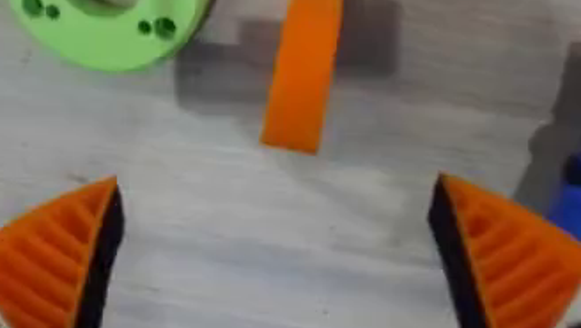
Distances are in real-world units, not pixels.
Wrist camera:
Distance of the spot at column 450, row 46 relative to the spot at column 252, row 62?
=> 88 mm.
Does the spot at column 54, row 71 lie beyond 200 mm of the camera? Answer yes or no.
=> Yes.
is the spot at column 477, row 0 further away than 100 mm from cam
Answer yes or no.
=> Yes.
